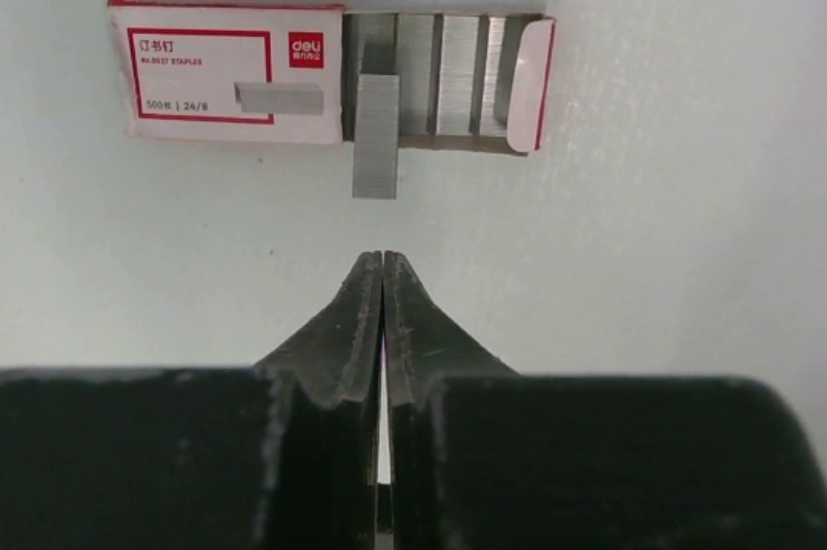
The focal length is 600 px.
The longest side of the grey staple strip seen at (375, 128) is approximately 0.04 meters.
